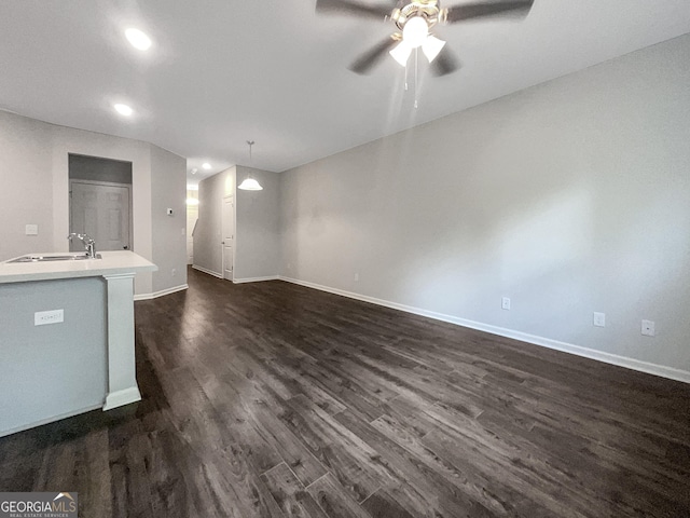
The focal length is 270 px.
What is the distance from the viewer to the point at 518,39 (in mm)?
2160

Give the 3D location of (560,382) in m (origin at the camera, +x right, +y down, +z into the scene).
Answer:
(1.73, 0.99, 2.14)

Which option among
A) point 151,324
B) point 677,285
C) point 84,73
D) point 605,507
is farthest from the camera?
point 151,324

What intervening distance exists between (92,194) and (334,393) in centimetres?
570

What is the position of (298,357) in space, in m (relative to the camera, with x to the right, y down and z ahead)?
(-0.44, 0.92, 2.50)

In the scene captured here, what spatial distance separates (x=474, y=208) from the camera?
3.32 m

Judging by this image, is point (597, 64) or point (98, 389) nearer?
point (98, 389)

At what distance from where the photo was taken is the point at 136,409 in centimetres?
171

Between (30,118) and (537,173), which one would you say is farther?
(30,118)

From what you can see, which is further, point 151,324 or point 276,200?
point 276,200

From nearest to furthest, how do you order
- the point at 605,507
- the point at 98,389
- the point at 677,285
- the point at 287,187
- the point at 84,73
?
the point at 605,507
the point at 98,389
the point at 677,285
the point at 84,73
the point at 287,187

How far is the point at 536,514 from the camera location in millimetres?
1101

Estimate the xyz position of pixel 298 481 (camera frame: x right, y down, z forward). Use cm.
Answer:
(-22, 102, 122)

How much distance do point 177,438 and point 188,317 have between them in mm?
2433

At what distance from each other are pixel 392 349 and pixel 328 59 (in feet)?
9.26

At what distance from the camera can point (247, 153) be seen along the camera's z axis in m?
5.21

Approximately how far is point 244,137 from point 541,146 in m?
4.08

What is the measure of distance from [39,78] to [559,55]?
501cm

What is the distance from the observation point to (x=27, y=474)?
1219 millimetres

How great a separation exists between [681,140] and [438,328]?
267cm

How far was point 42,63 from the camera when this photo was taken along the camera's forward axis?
8.09ft

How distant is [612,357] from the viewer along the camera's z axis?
246cm

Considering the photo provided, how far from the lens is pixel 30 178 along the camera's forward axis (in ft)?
12.0
